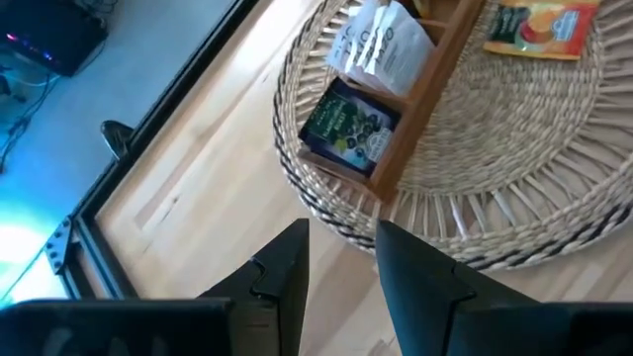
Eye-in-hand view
**Question:** What's the range from the camera to the dark sachet at pixel (347, 128)? I need it in centimetres.
**Answer:** Somewhere near 28.5 cm.

**Question:** Between the wooden tray at pixel (416, 119) and the dark sachet at pixel (347, 128), how far is it? I need it in centimetres.
**Answer:** My estimate is 6.3 cm.

**Question:** What width must the gripper clear to close on the dark sachet at pixel (347, 128)? I need it in centimetres.
**Answer:** Best guess: 7.1 cm.

